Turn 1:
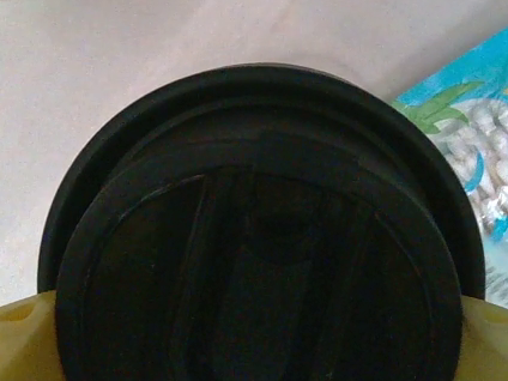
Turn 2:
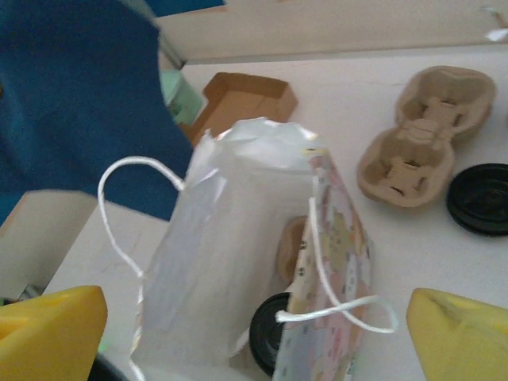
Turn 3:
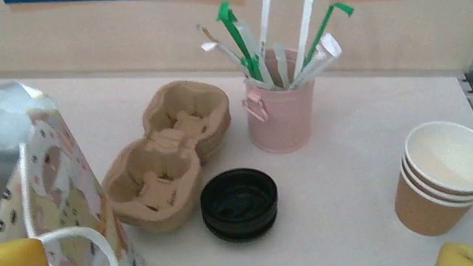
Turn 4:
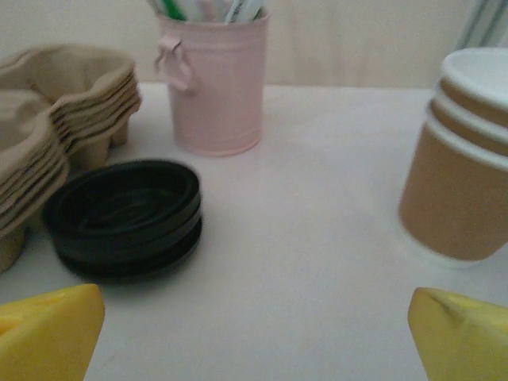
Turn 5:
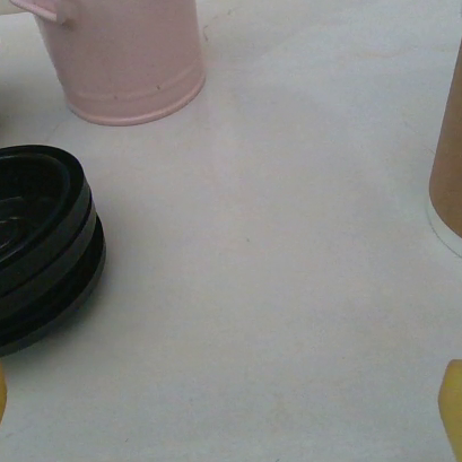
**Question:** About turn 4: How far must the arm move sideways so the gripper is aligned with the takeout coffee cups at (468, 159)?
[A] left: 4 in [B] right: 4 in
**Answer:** B

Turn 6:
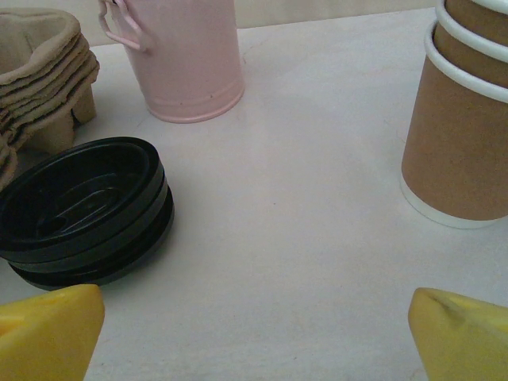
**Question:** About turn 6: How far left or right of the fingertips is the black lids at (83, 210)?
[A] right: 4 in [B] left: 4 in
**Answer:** B

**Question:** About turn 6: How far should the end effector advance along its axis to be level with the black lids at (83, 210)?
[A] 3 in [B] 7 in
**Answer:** A

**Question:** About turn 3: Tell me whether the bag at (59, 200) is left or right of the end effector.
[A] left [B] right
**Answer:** A

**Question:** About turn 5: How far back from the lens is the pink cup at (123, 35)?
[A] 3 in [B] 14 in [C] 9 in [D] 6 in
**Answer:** C

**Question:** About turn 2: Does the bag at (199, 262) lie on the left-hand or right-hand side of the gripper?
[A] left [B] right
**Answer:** A

